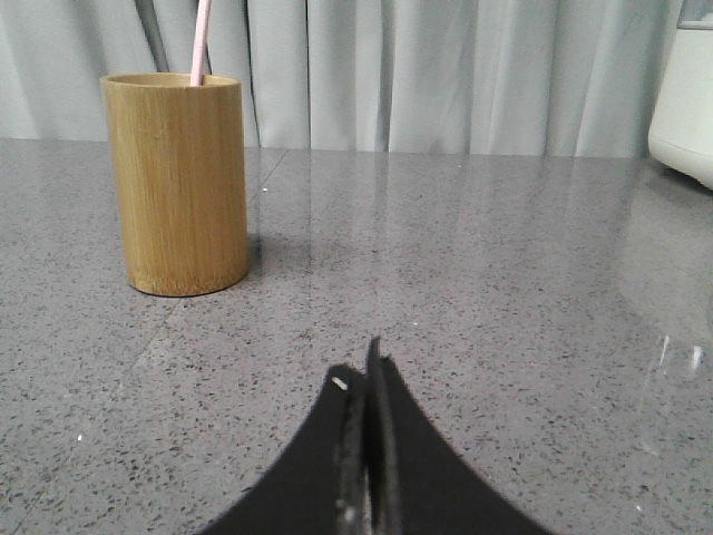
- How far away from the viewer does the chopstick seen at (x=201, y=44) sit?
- around 360 millimetres
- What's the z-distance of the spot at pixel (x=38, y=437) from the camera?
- around 235 millimetres
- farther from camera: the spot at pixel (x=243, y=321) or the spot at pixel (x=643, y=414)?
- the spot at pixel (x=243, y=321)
